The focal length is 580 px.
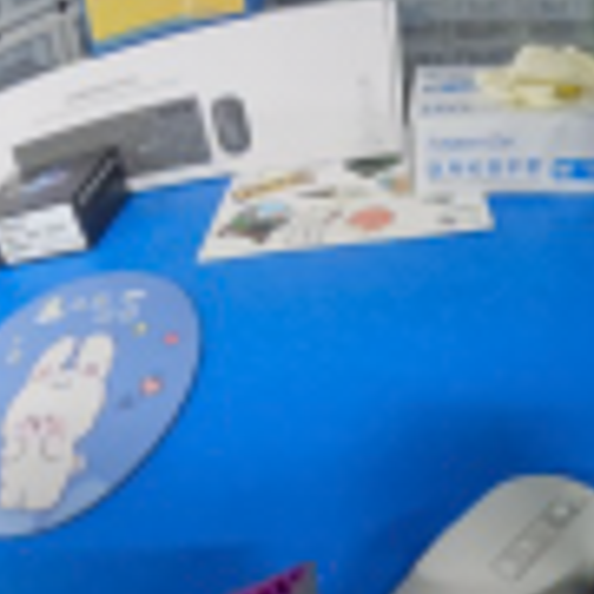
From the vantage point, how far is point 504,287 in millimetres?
324

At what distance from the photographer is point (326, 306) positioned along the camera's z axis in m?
0.344

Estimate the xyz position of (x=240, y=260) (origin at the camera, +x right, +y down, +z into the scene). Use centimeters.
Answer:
(-4.0, -2.6, 40.5)

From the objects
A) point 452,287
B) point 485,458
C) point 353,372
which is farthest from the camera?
point 452,287

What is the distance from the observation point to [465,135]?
14.89 inches

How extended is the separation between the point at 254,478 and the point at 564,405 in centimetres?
15.2

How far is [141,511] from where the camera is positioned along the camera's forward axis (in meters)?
0.259

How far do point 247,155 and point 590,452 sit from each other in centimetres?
37.6

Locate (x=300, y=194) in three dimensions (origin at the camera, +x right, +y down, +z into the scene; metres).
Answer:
(0.000, -0.081, 0.459)

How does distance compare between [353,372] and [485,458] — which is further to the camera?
[353,372]

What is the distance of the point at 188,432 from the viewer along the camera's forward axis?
0.292 meters

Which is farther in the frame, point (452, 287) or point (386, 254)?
point (386, 254)

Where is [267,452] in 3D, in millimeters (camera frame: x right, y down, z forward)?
(-16, 73, 270)

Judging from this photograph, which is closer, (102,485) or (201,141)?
(102,485)

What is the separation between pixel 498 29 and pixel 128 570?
0.492 meters

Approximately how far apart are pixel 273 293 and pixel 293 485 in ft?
0.469

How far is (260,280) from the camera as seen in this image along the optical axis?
1.249 ft

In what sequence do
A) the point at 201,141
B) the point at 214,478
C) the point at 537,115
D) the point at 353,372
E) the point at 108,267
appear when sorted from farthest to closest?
the point at 201,141
the point at 108,267
the point at 537,115
the point at 353,372
the point at 214,478

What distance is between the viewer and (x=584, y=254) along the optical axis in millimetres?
334

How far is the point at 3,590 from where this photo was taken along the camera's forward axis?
23.8 cm

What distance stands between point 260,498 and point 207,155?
1.111ft

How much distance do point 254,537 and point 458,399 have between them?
0.118 metres

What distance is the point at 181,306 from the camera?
0.372 m
